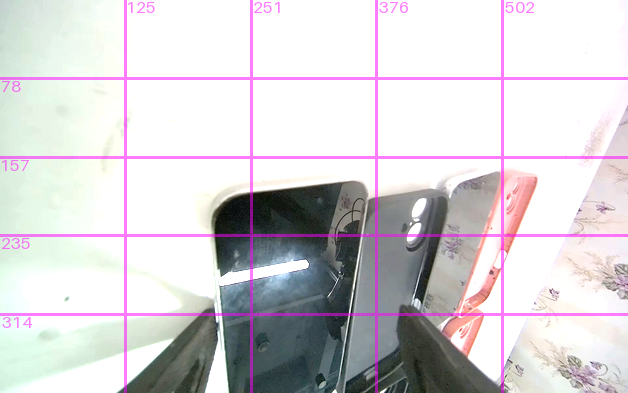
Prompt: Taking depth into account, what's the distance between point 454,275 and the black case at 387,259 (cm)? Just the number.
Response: 12.0

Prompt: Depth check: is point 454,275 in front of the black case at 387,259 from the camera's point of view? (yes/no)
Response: no

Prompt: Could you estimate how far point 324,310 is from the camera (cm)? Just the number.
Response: 12.2

